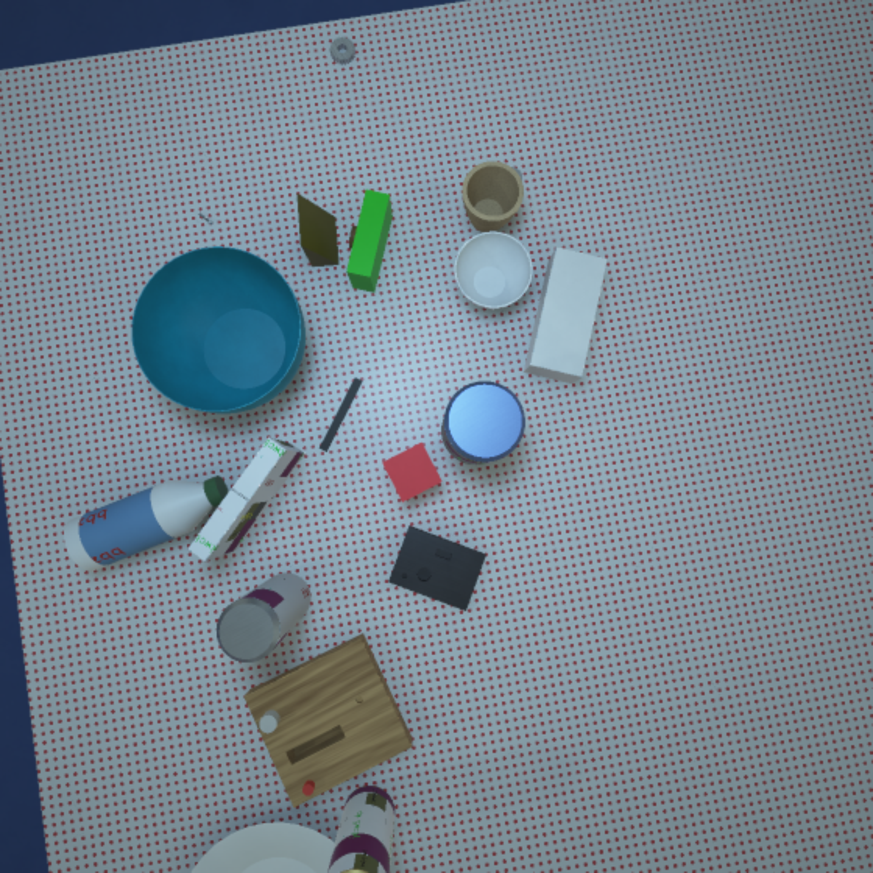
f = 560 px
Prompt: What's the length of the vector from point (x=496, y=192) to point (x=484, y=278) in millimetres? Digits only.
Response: 93

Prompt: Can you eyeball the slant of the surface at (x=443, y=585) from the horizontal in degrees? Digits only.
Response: 0

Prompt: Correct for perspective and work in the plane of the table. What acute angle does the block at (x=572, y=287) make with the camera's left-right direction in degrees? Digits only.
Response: 77

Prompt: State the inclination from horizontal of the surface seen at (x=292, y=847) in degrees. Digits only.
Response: 20

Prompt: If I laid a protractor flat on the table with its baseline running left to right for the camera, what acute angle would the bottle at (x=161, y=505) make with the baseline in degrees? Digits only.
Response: 22

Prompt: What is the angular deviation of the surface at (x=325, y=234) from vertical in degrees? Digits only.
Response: 27

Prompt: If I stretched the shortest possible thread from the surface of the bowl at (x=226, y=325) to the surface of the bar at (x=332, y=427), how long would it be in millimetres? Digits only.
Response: 60

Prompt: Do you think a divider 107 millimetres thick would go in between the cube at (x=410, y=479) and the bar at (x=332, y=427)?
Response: No

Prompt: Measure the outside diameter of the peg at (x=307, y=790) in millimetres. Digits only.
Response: 11

